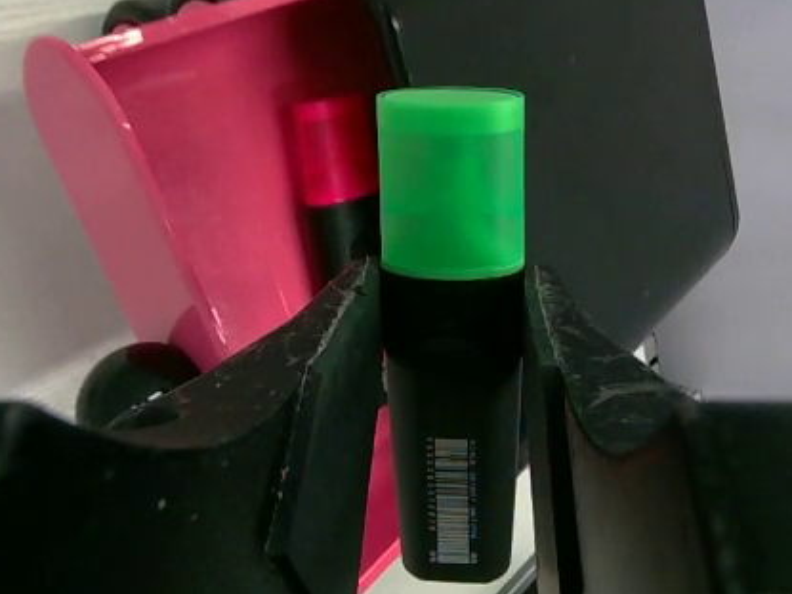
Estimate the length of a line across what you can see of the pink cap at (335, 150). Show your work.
True span ≈ 3.2 cm
Endpoints: (330, 98), (341, 200)
Span in pixels = √((341 - 330)² + (200 - 98)²) = 103 px
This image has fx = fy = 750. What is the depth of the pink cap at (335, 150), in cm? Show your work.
Depth = focal length × true span / span in pixels = 750 × 3.2 / 103 = 23.3 cm
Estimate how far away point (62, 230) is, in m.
0.310
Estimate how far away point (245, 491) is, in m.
0.056
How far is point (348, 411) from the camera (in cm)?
9.3
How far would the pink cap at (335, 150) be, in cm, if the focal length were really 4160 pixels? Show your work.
Depth = focal length × true span / span in pixels = 4160 × 3.2 / 103 = 129.2 cm
